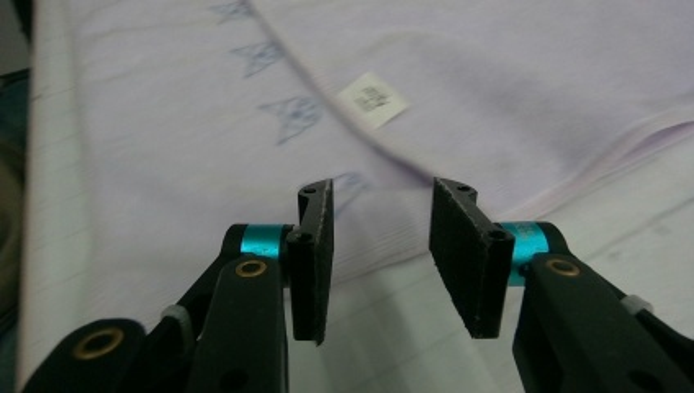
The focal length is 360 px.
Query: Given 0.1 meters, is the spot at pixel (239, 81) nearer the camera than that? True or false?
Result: false
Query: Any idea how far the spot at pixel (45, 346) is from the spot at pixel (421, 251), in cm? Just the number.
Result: 13.0
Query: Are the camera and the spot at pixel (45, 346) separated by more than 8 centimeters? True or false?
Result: true
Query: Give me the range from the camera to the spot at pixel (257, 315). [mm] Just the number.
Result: 57
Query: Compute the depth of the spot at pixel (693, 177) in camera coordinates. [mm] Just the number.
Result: 139
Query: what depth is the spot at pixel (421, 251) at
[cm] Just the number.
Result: 12.6
